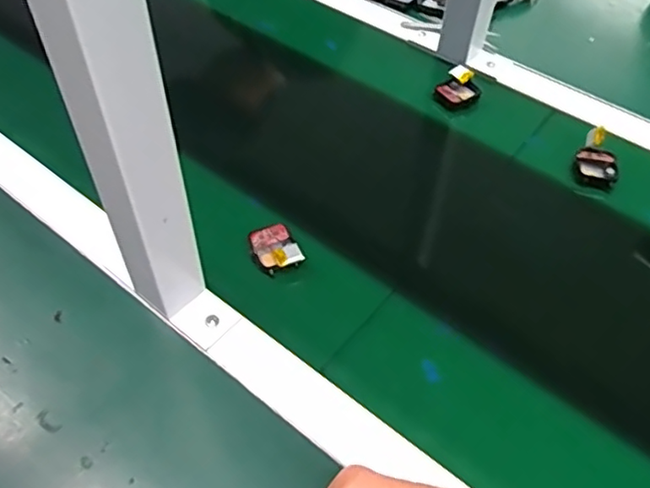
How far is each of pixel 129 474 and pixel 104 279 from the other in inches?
6.26

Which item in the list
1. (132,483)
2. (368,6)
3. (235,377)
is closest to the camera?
(132,483)

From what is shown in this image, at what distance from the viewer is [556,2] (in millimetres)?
779

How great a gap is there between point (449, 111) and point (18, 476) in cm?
50.3

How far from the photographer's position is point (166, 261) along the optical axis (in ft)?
1.358

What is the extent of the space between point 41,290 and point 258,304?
16.8cm

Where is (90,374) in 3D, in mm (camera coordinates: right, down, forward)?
(-167, 93, 428)

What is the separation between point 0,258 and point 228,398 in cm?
23.0

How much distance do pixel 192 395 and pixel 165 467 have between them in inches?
1.97

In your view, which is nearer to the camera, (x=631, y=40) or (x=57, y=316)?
(x=57, y=316)

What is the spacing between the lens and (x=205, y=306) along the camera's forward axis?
1.516ft

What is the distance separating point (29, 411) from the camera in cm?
40.8

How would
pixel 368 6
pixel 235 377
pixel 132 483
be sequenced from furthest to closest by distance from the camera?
pixel 368 6 → pixel 235 377 → pixel 132 483

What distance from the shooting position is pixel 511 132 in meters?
0.618

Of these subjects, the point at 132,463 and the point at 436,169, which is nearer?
the point at 132,463

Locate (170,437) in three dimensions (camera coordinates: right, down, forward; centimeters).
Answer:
(-10.3, 12.9, 40.1)

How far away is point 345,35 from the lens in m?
0.749

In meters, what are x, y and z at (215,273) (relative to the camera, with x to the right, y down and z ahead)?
(-0.086, 0.023, 0.473)

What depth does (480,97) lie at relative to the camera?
0.640 metres

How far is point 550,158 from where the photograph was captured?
23.46 inches

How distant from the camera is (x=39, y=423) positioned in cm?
40.3

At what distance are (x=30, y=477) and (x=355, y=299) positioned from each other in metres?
0.256

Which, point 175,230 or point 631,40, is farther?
point 631,40
